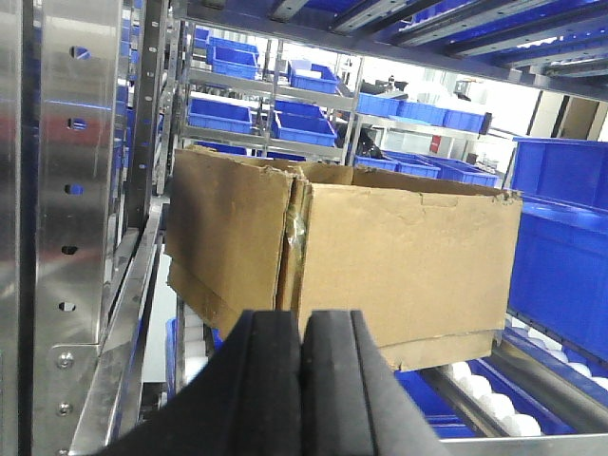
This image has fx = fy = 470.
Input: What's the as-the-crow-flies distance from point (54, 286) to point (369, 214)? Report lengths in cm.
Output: I get 26.9 centimeters.
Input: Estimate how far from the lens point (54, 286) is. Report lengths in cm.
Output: Roughly 36.3 centimeters.
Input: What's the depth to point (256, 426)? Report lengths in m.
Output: Close to 0.072 meters.
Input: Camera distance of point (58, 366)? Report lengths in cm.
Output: 38.5 centimeters from the camera.
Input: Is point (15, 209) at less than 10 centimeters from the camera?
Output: No
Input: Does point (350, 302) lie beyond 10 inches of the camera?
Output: Yes
